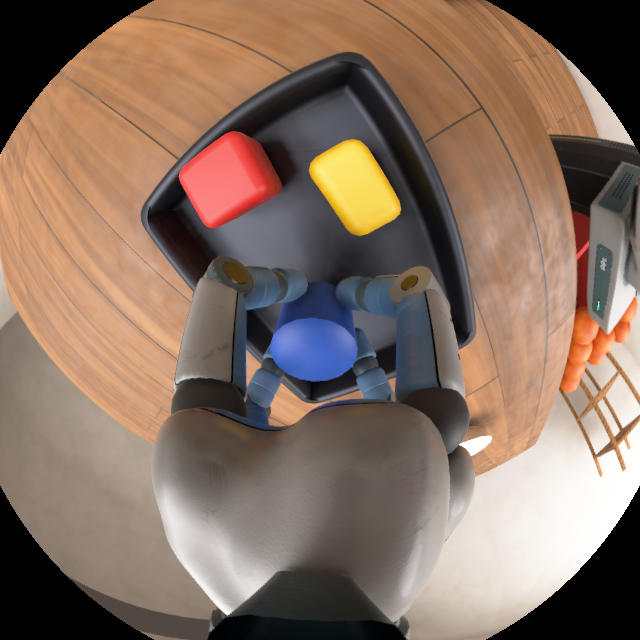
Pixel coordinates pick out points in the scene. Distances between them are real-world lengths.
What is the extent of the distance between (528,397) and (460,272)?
0.526 m

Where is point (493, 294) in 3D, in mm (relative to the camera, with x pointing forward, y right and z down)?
(196, 203, -30)

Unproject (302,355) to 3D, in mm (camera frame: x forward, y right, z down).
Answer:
(126, -10, 21)

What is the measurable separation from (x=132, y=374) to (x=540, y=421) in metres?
1.334

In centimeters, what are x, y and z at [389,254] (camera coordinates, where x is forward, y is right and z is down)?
(17.0, 5.8, -5.5)

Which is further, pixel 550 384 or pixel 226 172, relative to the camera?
pixel 550 384

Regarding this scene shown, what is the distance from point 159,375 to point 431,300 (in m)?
0.421

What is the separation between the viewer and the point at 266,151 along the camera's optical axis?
124 millimetres

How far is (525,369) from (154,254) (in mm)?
609

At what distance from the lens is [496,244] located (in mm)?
163

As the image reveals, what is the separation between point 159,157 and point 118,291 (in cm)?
19.3

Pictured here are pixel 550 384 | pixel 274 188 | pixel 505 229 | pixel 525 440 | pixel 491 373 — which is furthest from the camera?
pixel 525 440

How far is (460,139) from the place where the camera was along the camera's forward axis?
0.365 ft

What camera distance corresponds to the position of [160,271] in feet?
0.638

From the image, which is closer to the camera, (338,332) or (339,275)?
(338,332)

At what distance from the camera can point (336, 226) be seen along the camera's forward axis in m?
0.159

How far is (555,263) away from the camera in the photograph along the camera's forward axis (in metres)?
0.159

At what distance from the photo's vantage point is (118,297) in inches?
8.46

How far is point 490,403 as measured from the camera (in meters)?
0.336

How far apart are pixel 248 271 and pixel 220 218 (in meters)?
0.052

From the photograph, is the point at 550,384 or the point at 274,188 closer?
the point at 274,188

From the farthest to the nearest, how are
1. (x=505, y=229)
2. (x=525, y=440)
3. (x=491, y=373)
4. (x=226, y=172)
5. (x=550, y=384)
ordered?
1. (x=525, y=440)
2. (x=550, y=384)
3. (x=491, y=373)
4. (x=505, y=229)
5. (x=226, y=172)

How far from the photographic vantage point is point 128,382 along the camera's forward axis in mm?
345
